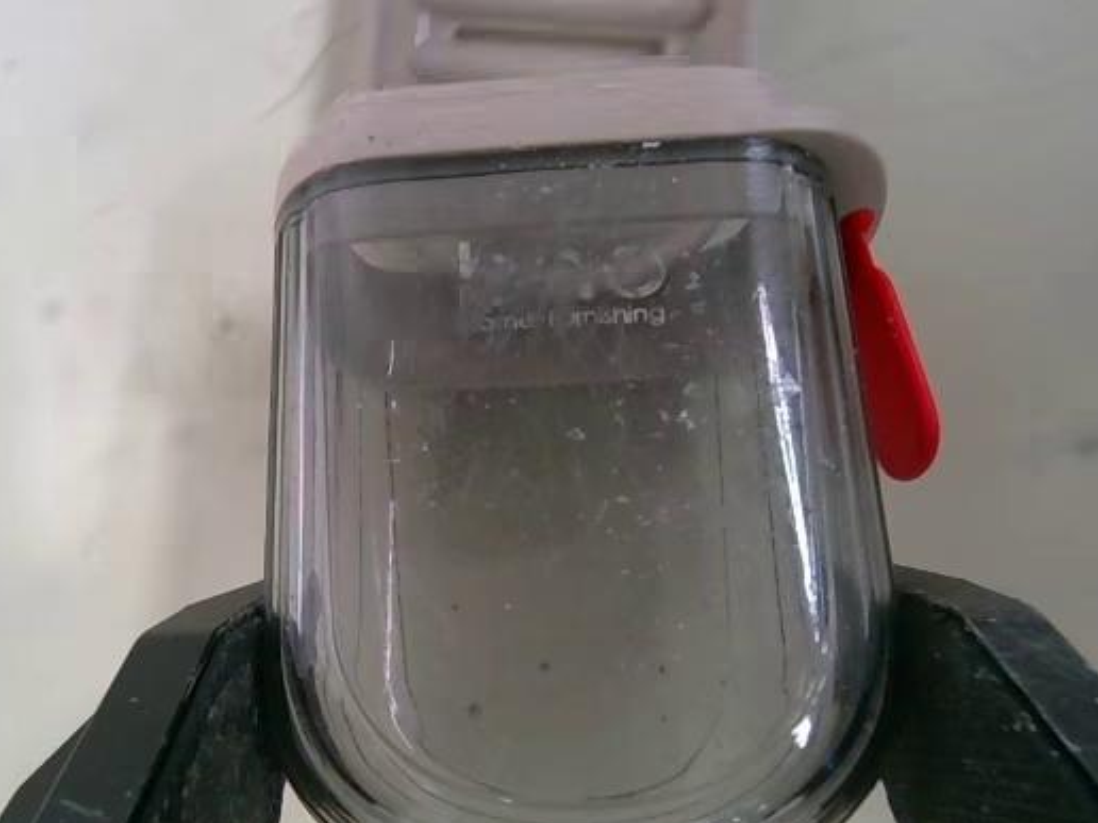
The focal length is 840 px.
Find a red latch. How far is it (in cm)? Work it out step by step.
Pixel: (890, 373)
Endpoints: (862, 212), (915, 477)
Apparent size = √((915 - 862)² + (477 - 212)²) = 270 px
Real size ≈ 3.2 cm
Distance = focal length · real size / apparent size = 840 · 3.2 / 270 = 10.0 cm
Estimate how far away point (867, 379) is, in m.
0.099
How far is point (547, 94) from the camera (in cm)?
9.2
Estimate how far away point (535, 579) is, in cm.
8.6
